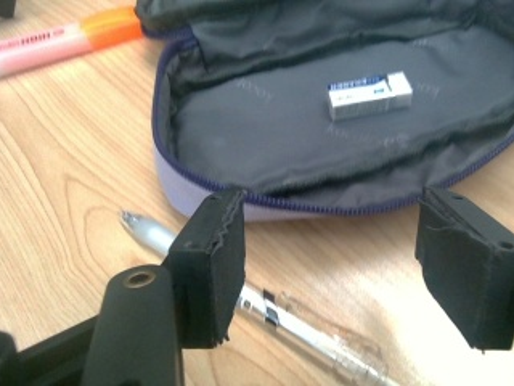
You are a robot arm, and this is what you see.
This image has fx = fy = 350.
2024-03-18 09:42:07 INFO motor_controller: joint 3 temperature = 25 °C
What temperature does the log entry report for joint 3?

25 °C

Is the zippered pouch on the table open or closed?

The zippered pouch is open.

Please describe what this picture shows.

The picture shows a black gripper above a wooden-patterned surface holding an open zippered pouch with an eraser inside, a whitish pen, and a pink and orange highlighter.

So how long's the small white eraser at (371, 95)?

approximately 4.4 cm

Tell me the width of the small white eraser at (371, 95) in the real world.

approximately 2.0 cm

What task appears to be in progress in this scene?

The gripper appears to be moving stationery items into or out of a pencil case.

